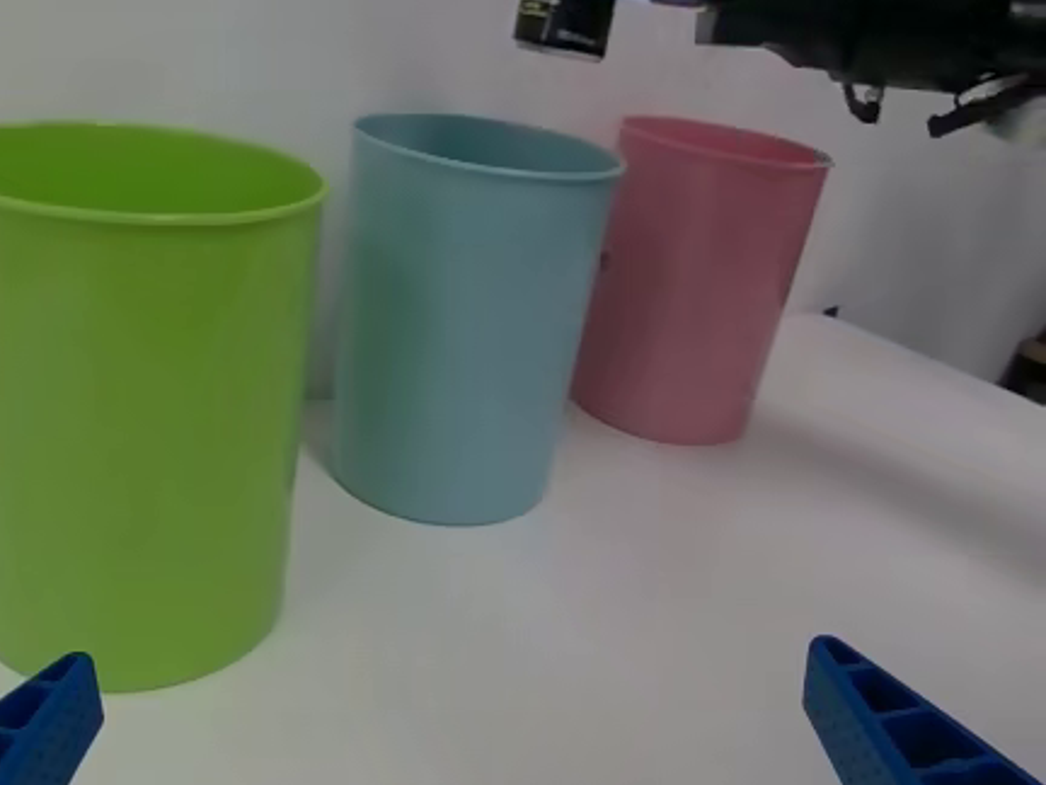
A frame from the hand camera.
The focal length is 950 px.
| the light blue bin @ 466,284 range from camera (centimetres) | 47 |
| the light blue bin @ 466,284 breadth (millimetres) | 129 |
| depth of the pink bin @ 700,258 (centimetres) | 61 |
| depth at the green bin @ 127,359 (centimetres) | 33 |
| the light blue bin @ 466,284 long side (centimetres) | 25 |
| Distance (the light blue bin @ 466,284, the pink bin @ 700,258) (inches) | 8 |
